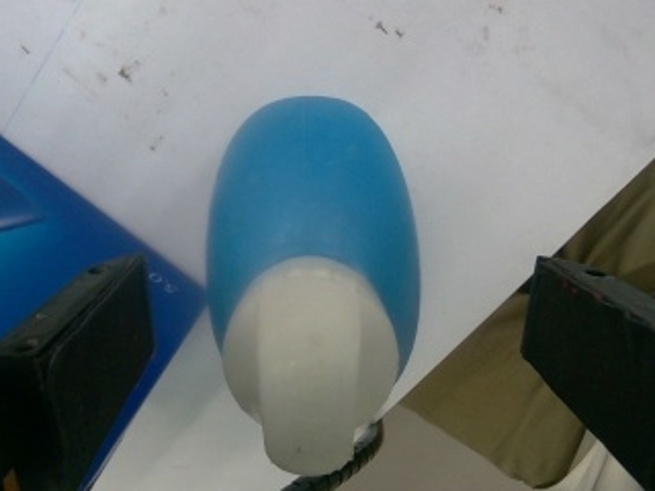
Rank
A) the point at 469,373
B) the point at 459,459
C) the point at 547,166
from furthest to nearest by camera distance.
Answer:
1. the point at 459,459
2. the point at 469,373
3. the point at 547,166

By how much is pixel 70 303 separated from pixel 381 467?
115.0 cm

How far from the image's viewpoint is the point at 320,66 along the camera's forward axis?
0.235m

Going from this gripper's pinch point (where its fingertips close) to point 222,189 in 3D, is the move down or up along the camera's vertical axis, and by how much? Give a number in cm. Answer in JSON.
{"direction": "up", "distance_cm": 2.1}

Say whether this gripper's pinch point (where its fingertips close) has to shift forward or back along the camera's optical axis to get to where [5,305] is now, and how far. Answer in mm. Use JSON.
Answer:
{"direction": "forward", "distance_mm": 36}

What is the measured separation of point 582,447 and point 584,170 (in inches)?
10.20

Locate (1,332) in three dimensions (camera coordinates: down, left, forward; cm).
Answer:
(2.9, 11.0, 14.1)

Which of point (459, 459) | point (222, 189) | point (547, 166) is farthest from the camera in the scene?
point (459, 459)

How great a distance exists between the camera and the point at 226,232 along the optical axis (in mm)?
95

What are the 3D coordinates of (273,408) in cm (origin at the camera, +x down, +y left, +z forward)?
(2.6, 0.9, 7.0)

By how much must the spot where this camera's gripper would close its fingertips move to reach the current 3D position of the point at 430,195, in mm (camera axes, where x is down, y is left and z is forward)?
(-36, -57, 140)

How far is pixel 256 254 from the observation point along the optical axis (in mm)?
88

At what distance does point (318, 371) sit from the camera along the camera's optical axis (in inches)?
2.73

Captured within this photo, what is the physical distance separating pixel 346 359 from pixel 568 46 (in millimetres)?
238

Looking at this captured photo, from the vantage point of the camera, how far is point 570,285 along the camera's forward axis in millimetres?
88

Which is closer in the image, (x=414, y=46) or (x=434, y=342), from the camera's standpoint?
(x=414, y=46)

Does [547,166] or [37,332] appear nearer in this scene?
[37,332]

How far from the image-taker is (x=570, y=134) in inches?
9.78

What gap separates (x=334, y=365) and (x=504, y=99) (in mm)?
218

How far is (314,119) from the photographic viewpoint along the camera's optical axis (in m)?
0.099

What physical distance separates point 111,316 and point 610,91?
0.267 meters

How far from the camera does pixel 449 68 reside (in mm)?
237

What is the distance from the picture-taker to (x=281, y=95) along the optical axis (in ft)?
0.781

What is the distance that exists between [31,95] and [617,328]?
0.283 m

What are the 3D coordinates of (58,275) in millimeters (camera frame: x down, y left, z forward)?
(13, 117, 184)

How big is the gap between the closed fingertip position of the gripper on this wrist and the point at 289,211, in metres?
0.031

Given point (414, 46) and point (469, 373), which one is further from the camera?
point (469, 373)
